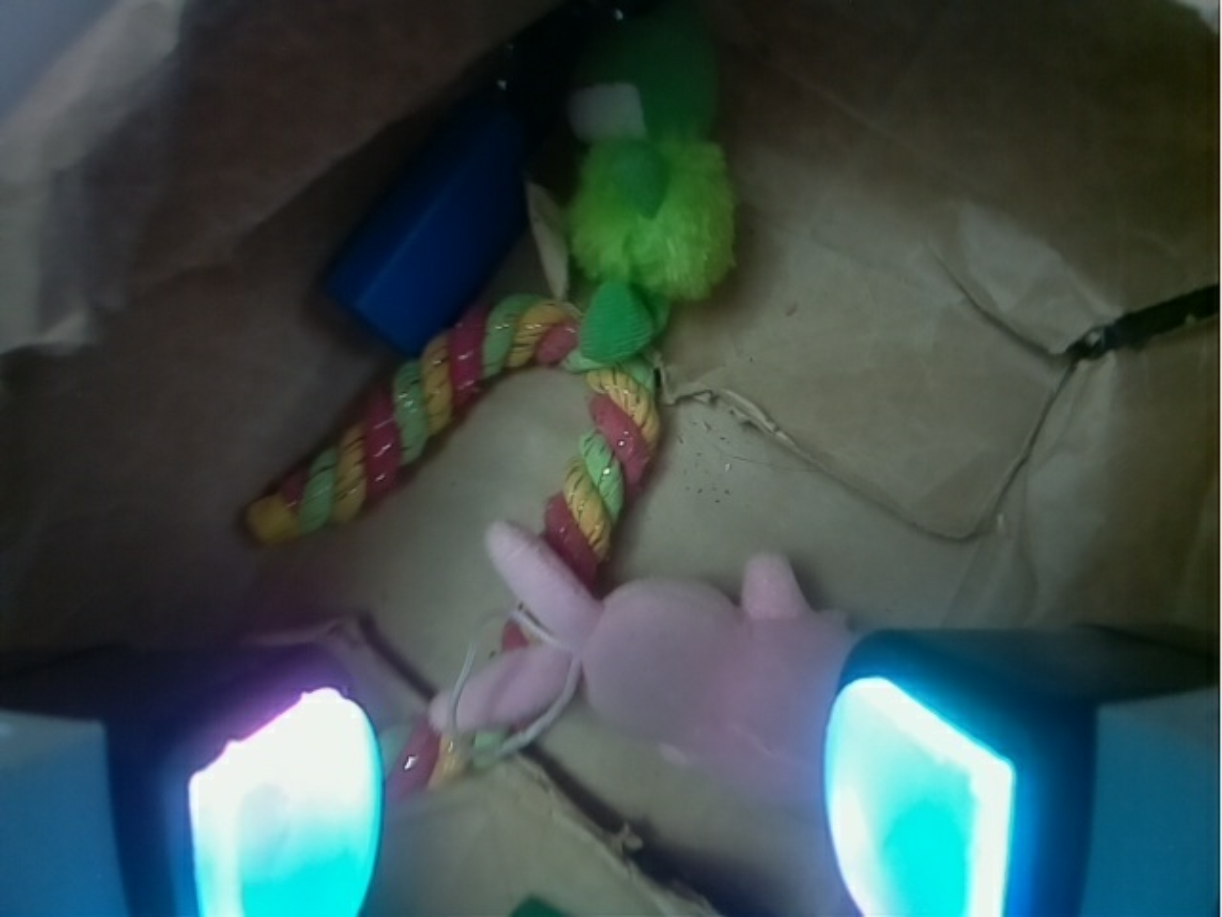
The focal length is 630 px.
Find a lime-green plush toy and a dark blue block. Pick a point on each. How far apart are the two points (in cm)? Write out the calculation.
Lime-green plush toy: at (652, 211), depth ≈ 15.6 cm
Dark blue block: at (430, 247), depth ≈ 17.5 cm
Difference in the image plane ≈ 6.0 cm
Depth difference = 17.5 - 15.6 = 1.9 cm
Total distance = √(difference in the image plane² + depth difference²) = √(6.0² + 1.9²) = 6.3 cm
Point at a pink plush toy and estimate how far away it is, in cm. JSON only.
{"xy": [722, 682], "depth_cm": 14.3}
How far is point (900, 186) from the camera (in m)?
0.184
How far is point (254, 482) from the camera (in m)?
0.185
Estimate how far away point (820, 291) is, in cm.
20.3
